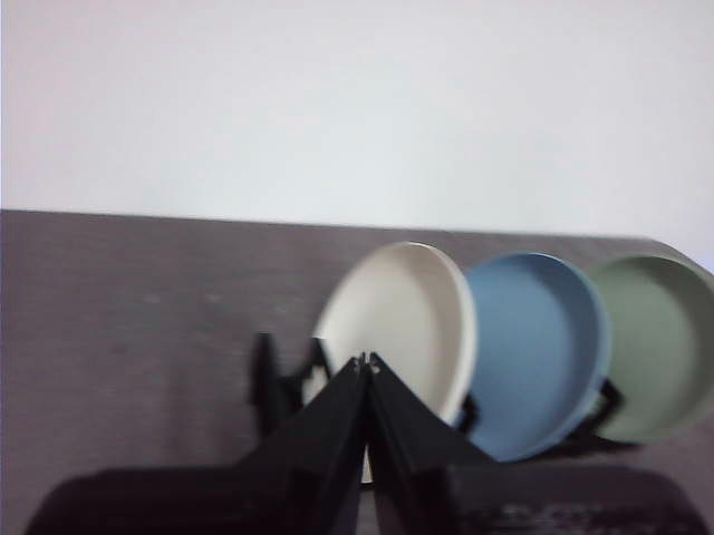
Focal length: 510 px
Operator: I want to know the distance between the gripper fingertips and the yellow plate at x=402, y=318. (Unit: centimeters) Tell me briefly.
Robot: Around 32.1 cm to the yellow plate at x=402, y=318.
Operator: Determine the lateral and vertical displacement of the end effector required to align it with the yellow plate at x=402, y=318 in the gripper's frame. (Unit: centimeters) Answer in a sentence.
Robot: You'd move 3.3 cm to the right and 12.8 cm down.
